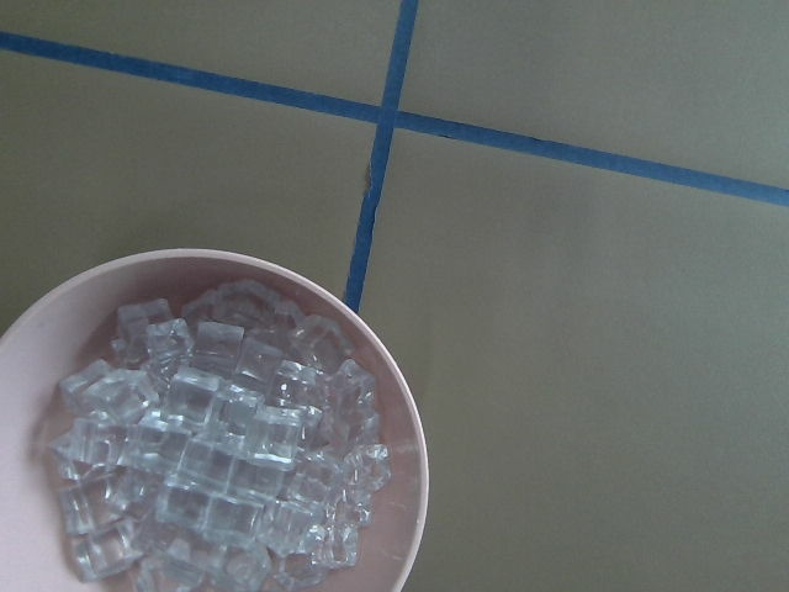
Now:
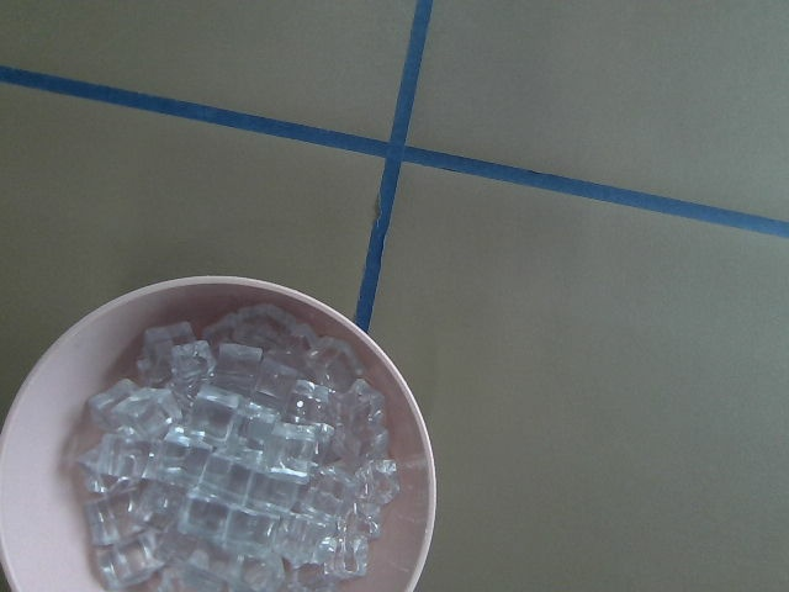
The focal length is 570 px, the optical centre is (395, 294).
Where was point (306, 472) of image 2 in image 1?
[291, 458]
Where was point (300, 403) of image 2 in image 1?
[284, 386]
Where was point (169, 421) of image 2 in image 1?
[145, 404]
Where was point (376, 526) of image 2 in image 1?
[367, 513]
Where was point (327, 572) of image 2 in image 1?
[315, 562]
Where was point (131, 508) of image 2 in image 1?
[108, 495]
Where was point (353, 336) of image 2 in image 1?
[340, 314]
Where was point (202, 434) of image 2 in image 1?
[181, 418]
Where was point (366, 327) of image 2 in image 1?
[356, 305]
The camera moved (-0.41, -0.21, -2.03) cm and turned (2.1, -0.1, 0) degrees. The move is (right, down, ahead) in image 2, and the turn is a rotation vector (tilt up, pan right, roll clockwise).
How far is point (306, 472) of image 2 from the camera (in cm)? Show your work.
Same point in image 1: (291, 458)
Lens distortion: small
Corrected for the turn = (291, 458) rotated by (-2.1, 0.1, 0) degrees = (291, 481)
Disparity in x = 291 - 306 = -15 px
Pixels from centre = 291 - 395 = -104 px
Depth = (focal length × move right - pixels from centre × move ahead) / disparity = (570 × (-0.41) - (-104) × (-2.03)) / (-15) = (-233.7 - 211.12) / (-15) = -444.82 / (-15) = 29.7 cm
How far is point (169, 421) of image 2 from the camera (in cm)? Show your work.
Same point in image 1: (145, 404)
Lens distortion: small
Corrected for the turn = (145, 404) rotated by (-2.1, 0.1, 0) degrees = (144, 426)
Disparity in x = 144 - 169 = -25 px
Pixels from centre = 144 - 395 = -251 px
Depth = (focal length × move right - pixels from centre × move ahead) / disparity = (570 × (-0.41) - (-251) × (-2.03)) / (-25) = (-233.7 - 509.53) / (-25) = -743.23 / (-25) = 29.7 cm
